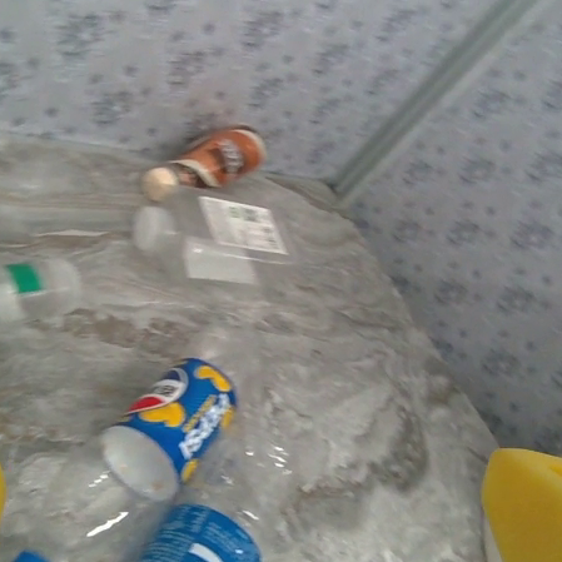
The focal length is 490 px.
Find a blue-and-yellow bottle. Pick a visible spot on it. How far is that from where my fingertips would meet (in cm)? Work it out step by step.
Where the fingertips would meet: at (242, 477), depth ~ 9.3 cm
Blue-and-yellow bottle: at (173, 423), depth ~ 29.6 cm
Forward = object depth - fingertip depth = 29.6 - 9.3 = 20.3 cm
Right of the fingertips ~ -3.9 cm
Down from the fingertips ~ 4.4 cm
Total distance = sqrt(forward**2 + right**2 + down**2) = sqrt(20.3**2 + (-3.9)**2 + 4.4**2) = 21.1 cm
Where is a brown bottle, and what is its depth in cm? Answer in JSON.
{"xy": [217, 157], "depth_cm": 53.0}
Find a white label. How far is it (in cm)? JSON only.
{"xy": [210, 242], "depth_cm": 43.7}
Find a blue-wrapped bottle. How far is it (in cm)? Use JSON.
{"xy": [194, 557], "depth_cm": 25.5}
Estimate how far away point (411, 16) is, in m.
0.580
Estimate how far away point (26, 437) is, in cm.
30.4
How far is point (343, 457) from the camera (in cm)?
44.4
